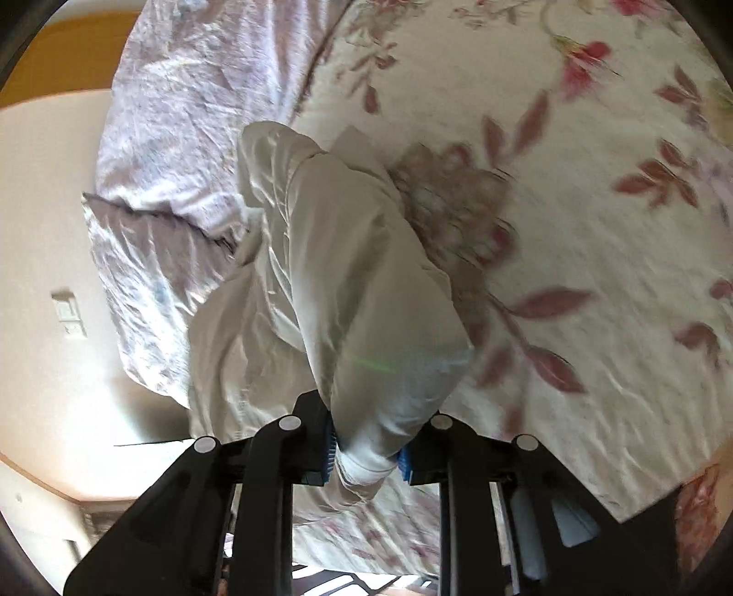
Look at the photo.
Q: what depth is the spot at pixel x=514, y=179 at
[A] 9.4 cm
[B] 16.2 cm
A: A
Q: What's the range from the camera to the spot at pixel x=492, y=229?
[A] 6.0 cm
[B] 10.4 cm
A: B
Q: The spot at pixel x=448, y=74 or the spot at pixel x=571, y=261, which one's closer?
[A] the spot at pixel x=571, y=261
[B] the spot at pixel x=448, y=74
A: A
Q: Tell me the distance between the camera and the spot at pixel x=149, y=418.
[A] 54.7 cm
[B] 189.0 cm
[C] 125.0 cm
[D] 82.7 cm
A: D
